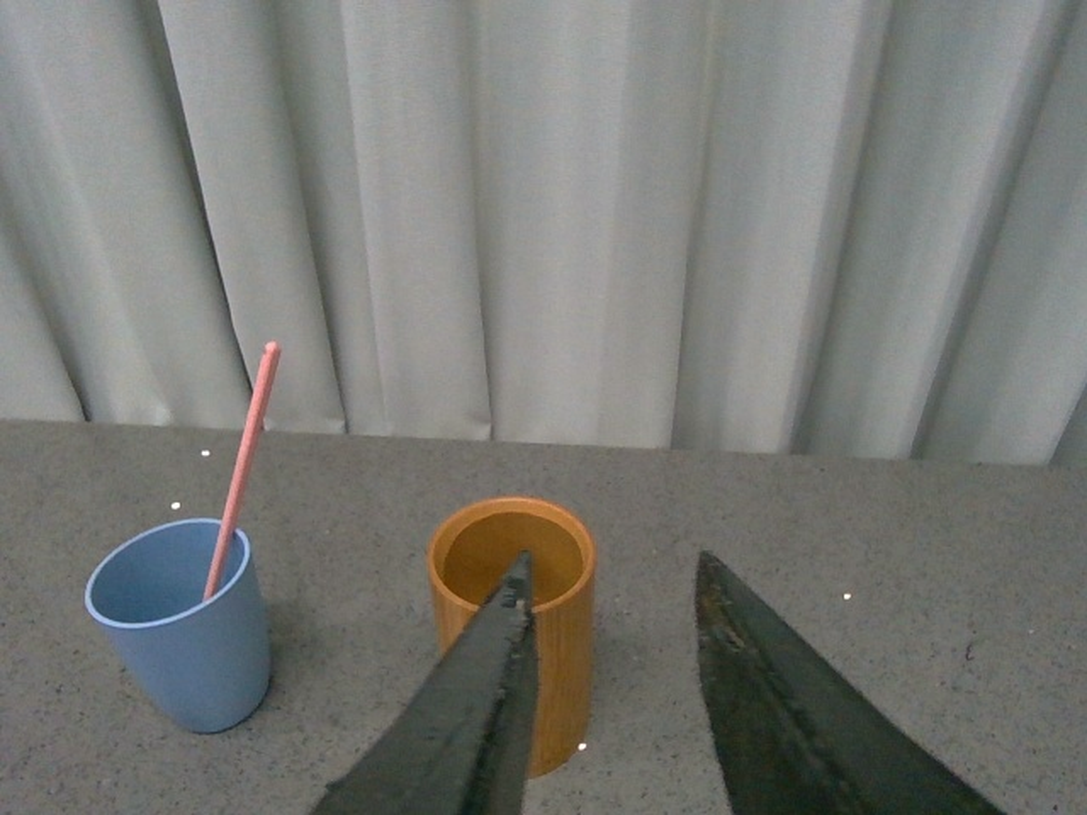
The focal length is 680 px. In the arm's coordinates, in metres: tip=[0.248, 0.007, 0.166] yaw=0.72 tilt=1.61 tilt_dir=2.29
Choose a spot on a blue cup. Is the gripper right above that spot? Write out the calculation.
Blue cup: pixel (179, 625)
Where the gripper would land: below the picture
Error right in the picture ≈ -0.194 m
Error up in the picture ≈ 0.166 m
Picture right, in the arm's axes = (cos(yaw), sin(yaw)) = (cos(0.72), sin(0.72)) = (0.752, 0.659)
Picture up, in the arm's axes = (-sin(yaw), cos(yaw)) = (-0.659, 0.752)
Move = error right * picture right + error up * picture up = -0.194 * (0.752, 0.659) + 0.166 * (-0.659, 0.752) = (-0.255, -0.003) m
New position = tip + move = (0.248, 0.007) + (-0.255, -0.003) = (-0.007, 0.004) m
Distance to move = sqrt((-0.255)^2 + (-0.003)^2) = 0.255 m
Lined up (within 0.02 m)? 0.255 >= 0.02, so no
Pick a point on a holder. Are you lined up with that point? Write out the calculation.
Holder: pixel (554, 654)
Where the gripper would land: below the picture
Error right in the picture ≈ -0.008 m
Error up in the picture ≈ 0.148 m
Picture right, in the arm's axes = (cos(yaw), sin(yaw)) = (cos(0.72), sin(0.72)) = (0.752, 0.659)
Picture up, in the arm's axes = (-sin(yaw), cos(yaw)) = (-0.659, 0.752)
Move = error right * picture right + error up * picture up = -0.008 * (0.752, 0.659) + 0.148 * (-0.659, 0.752) = (-0.104, 0.106) m
New position = tip + move = (0.248, 0.007) + (-0.104, 0.106) = (0.144, 0.113) m
Distance to move = sqrt((-0.104)^2 + 0.106^2) = 0.148 m
Lined up (within 0.02 m)? 0.148 >= 0.02, so no
